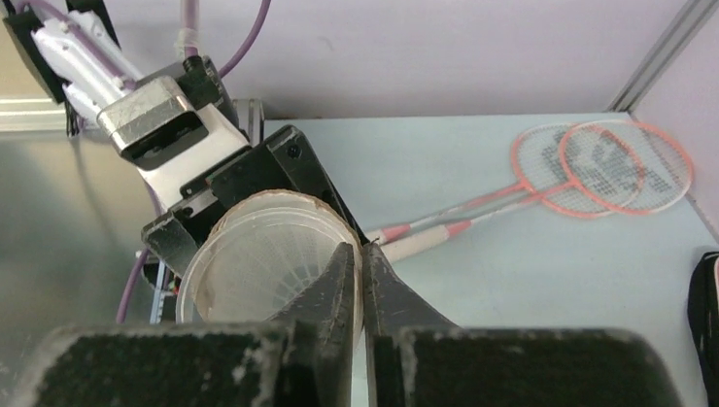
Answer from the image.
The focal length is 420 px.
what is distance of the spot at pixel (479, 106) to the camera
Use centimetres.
82cm
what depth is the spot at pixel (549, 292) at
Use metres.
0.58m
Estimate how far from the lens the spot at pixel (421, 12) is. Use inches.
25in
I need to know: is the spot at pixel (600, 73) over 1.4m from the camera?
no
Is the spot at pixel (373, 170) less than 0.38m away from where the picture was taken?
no
